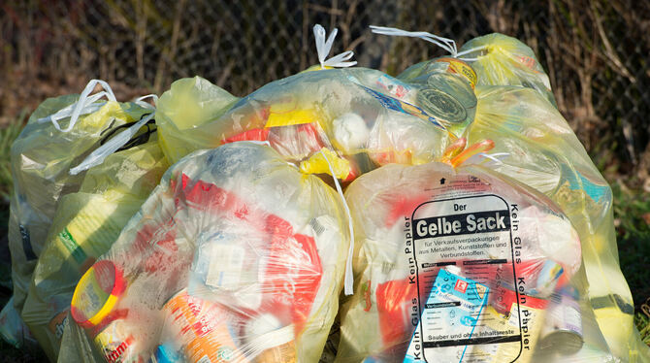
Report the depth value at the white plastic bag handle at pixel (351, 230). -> 1.53 m.
